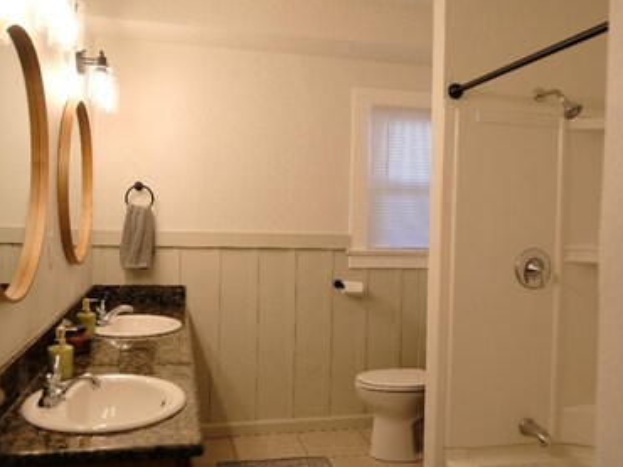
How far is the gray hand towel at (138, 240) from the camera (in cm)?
309.2
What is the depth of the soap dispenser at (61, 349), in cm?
175.4
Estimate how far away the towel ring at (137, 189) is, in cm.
317.2
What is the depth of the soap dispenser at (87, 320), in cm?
234.0
